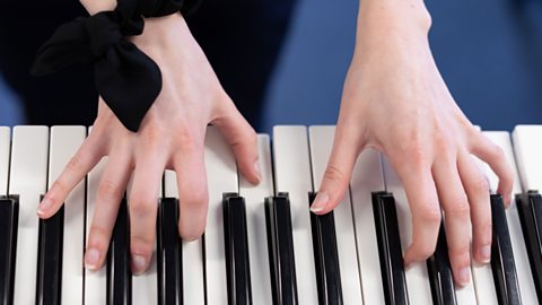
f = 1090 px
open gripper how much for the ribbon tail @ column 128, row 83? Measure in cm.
3.6 cm

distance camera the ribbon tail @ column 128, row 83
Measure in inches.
24.3 in

